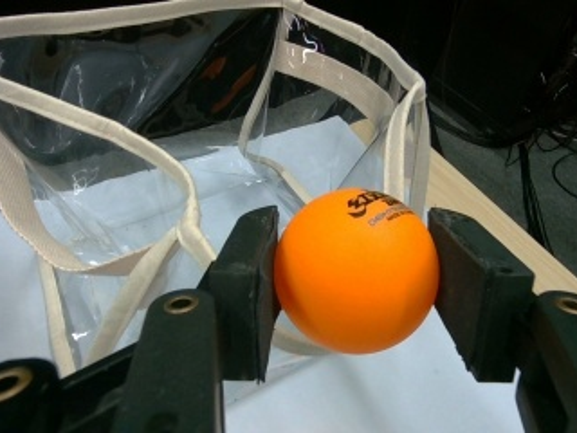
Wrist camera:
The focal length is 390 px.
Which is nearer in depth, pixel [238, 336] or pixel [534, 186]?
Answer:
pixel [238, 336]
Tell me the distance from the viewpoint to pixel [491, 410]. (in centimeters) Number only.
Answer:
28
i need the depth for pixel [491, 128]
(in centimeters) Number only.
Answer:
149
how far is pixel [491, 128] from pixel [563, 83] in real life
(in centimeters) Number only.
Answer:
37
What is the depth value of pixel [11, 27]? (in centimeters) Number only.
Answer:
22
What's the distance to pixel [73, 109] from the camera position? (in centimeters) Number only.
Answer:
20
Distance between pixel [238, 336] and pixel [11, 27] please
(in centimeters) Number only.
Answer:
23
